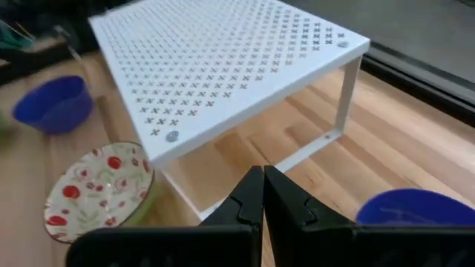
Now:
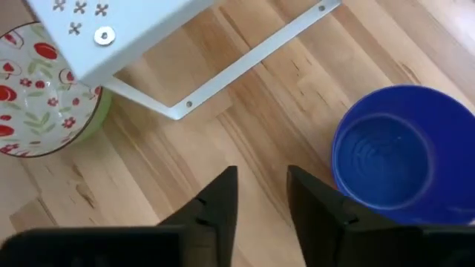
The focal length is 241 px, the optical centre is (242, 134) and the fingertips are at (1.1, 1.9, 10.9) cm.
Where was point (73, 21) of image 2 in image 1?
[155, 128]
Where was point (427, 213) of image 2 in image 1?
out of view
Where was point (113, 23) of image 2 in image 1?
[179, 129]
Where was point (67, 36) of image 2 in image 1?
[149, 136]
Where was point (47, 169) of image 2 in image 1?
out of view
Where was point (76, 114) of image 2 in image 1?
[118, 214]
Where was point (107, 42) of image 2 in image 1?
[174, 139]
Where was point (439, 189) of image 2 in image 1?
out of view
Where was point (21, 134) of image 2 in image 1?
[71, 226]
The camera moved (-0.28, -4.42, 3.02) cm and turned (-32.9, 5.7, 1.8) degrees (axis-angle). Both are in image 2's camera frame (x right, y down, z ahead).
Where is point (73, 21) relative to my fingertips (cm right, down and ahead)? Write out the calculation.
Same point in image 1: (155, 128)
Lens distortion: small
Corrected for the turn = (155, 128) rotated by (32.9, -5.7, -1.8) degrees = (101, -31)
Disparity in y = -31 − 21 = -52 px
Pixels from centre = -31 − 134 = -165 px
Depth = (focal length × move down − pixels from centre × move ahead) ÷ disparity = (241 × (-4.42) − (-165) × 3.02) ÷ (-52) = (-1065.22 − (-498.3)) ÷ (-52) = -566.92 ÷ (-52) = 10.9 cm
Right of the camera = (x − centre x) × depth ÷ focal length = (73 − 242) × 10.9 ÷ 241 = -7.6 cm
Down from the camera = (y − centre y) × depth ÷ focal length = (21 − 134) × 10.9 ÷ 241 = -5.1 cm
Offset = (right, down, depth) − fingertips = (-7.6, -5.1, 10.9) − (1.1, 1.9, 10.9) = (-8.7, -7.0, 0.0) cm
Between the fingers? no
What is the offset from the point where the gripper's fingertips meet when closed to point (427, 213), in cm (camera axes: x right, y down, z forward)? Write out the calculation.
Same point in image 1: out of view, so can't triangulate
Depth ≈ 20.6 cm
Right of the camera ≈ 16.0 cm
Down from the camera ≈ 6.9 cm
Offset = (right, down, depth) − fingertips = (16.0, 6.9, 20.6) − (1.1, 1.9, 10.9) = (14.9, 5.0, 9.7) cm
Between the fingers? no
